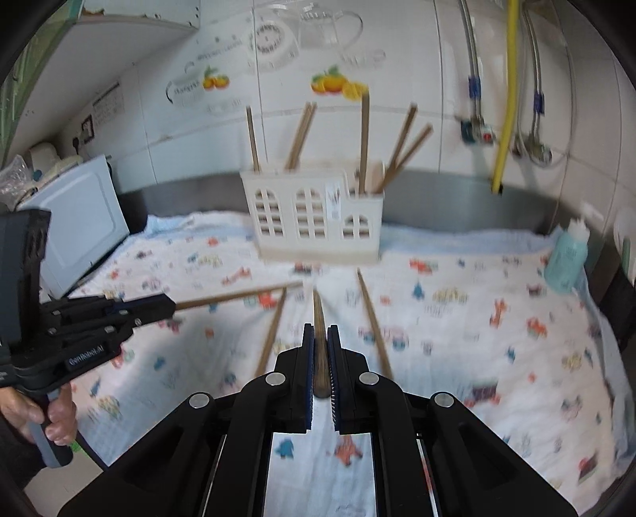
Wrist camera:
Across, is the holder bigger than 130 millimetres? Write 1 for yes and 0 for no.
1
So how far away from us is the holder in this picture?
328 millimetres
